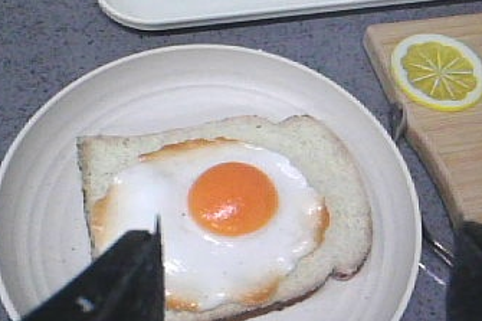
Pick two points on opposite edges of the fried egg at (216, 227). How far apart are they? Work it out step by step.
Real size ≈ 9.0 cm
Edges: (140, 156), (277, 284)
Size in pixels = √((277 − 140)² + (284 − 156)²) = 187 px
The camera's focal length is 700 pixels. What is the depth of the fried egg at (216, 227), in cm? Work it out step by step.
Depth = focal length × real size / size in pixels = 700 × 9.0 / 187 = 33.7 cm
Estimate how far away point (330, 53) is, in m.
0.440
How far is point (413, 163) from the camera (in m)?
0.394
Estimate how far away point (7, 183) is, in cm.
32.2
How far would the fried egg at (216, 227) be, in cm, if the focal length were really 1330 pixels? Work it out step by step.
Depth = focal length × real size / size in pixels = 1330 × 9.0 / 187 = 64.0 cm
